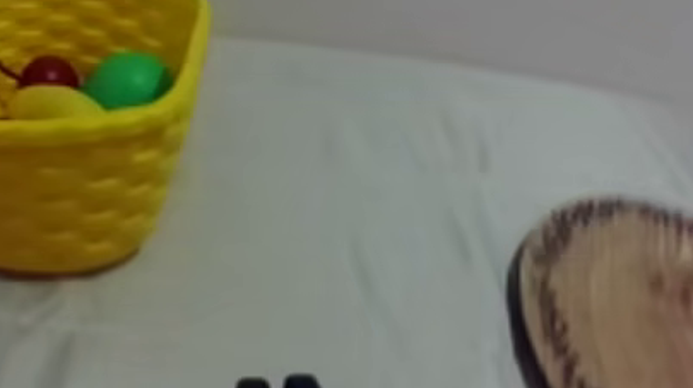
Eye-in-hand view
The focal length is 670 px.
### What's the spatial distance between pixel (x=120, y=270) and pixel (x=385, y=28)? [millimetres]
379 millimetres

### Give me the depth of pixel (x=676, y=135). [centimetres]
59.0 centimetres

